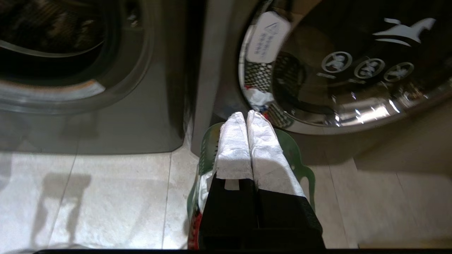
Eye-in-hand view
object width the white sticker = 5.7 centimetres
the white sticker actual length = 9.6 centimetres
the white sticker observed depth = 39.3 centimetres
